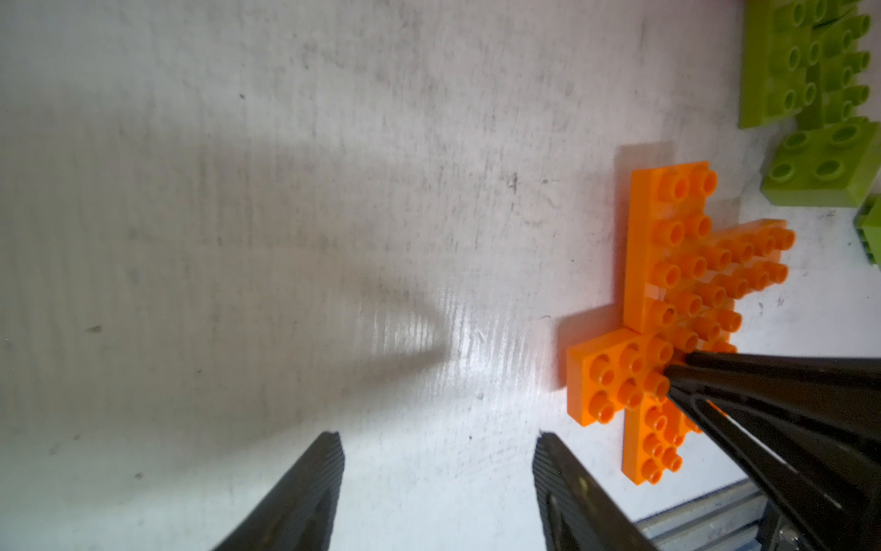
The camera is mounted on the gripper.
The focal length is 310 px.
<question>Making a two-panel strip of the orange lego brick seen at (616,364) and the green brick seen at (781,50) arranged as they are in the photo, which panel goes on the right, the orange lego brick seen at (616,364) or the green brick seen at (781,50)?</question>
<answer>the green brick</answer>
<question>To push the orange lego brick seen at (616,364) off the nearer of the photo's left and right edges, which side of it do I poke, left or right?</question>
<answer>left</answer>
